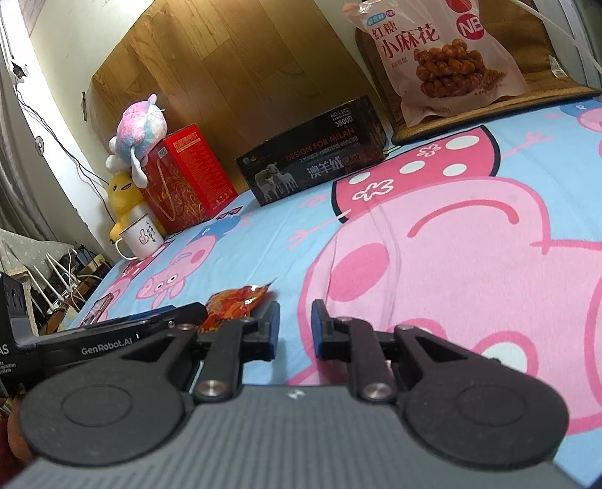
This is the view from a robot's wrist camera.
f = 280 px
Camera distance of the point at x=507, y=73? 0.255 m
Any idea how far the point at x=507, y=73 is from the point at x=424, y=273? 0.361 m
how far away is the point at x=517, y=132 from the camera in this shot 0.200 m
is the point at x=519, y=266 closer than 0.06 m to the camera
Reply YES or NO. NO
If you measured straight from the point at x=498, y=81 to the point at x=388, y=431 with a ruler, what would you get? 0.434 m
What's the depth to the point at x=388, y=431? 0.042 m
Find the depth of the point at x=423, y=213. 0.187 m
which one closer to camera, the point at x=498, y=81 or the point at x=424, y=273? The point at x=424, y=273
